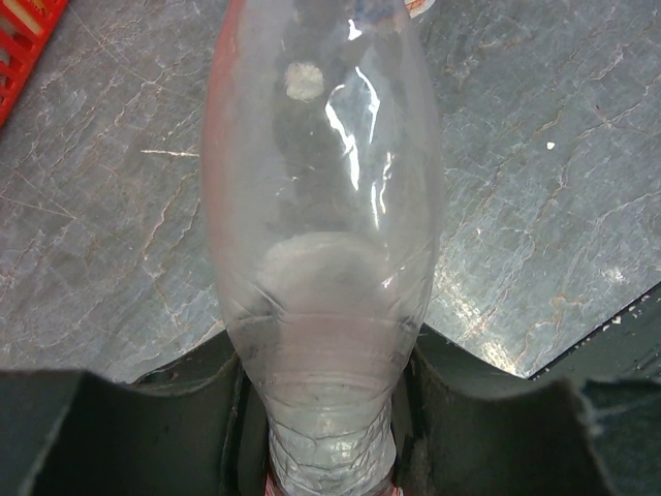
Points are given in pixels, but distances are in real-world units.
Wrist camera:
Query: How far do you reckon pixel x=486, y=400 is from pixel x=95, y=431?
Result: 45 mm
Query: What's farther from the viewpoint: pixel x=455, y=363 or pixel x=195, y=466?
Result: Pixel x=455, y=363
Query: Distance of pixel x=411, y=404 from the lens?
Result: 98 mm
